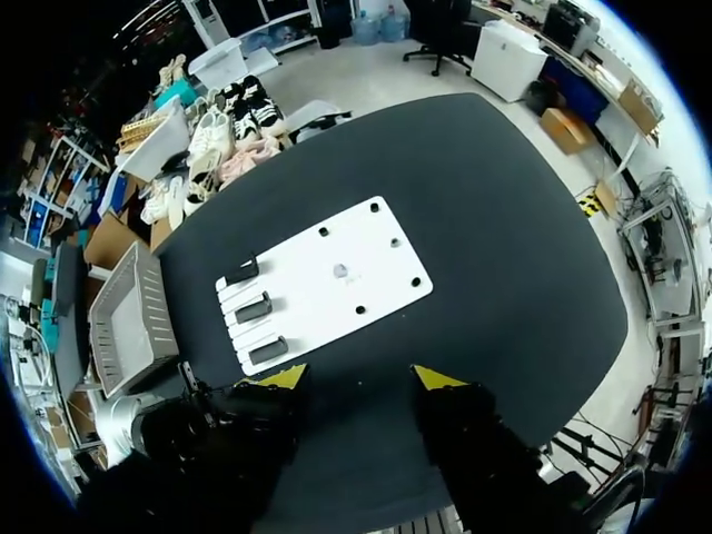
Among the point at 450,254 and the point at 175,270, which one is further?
the point at 175,270

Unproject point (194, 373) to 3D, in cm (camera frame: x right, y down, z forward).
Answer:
(-29.7, 16.7, 31.6)

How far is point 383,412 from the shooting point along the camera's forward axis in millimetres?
282

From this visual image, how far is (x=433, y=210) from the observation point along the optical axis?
1.082 feet

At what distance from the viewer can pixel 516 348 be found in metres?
0.279

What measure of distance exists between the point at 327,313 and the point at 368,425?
169 mm

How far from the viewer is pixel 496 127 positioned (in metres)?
0.357

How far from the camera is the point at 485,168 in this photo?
338 mm

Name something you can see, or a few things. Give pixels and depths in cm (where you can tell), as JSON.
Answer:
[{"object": "basket", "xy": [128, 323]}, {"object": "board", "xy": [335, 279], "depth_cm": 31.5}]

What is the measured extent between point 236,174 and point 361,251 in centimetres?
53.7

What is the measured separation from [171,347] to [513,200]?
0.655 metres

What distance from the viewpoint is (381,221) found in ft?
1.066

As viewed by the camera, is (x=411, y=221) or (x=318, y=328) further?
(x=411, y=221)

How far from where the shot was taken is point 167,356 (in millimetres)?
296

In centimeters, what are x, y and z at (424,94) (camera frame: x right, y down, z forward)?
(48.6, -142.4, 133.8)

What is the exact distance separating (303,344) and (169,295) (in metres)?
0.310

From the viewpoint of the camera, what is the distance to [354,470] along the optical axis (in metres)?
0.266
